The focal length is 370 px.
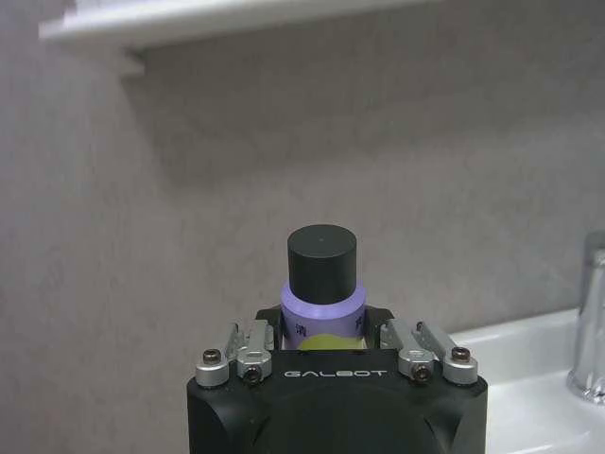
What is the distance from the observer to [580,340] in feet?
1.344

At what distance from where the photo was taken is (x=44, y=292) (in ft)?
1.390

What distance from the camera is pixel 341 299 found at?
194 millimetres

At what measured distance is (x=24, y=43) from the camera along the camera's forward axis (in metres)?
0.369

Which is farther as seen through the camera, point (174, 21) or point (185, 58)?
point (185, 58)

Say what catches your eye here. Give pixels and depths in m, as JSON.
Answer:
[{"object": "black-capped purple bottle", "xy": [321, 274], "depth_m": 0.186}]

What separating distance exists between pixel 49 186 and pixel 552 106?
1.858 ft

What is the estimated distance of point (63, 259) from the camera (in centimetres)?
41.7

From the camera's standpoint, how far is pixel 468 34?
1.303ft

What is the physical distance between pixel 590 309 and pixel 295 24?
0.429m

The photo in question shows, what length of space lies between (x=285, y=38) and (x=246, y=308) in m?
0.303

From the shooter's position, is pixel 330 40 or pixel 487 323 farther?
pixel 487 323

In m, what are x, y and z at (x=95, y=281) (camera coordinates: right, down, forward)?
(-0.240, 0.057, 0.425)

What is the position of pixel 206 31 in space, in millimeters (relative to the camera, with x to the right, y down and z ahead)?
(-77, -157, 291)

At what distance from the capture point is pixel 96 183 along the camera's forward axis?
1.318 ft

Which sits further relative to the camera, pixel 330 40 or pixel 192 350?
pixel 192 350

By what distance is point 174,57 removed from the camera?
379 millimetres

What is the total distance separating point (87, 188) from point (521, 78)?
0.493 meters
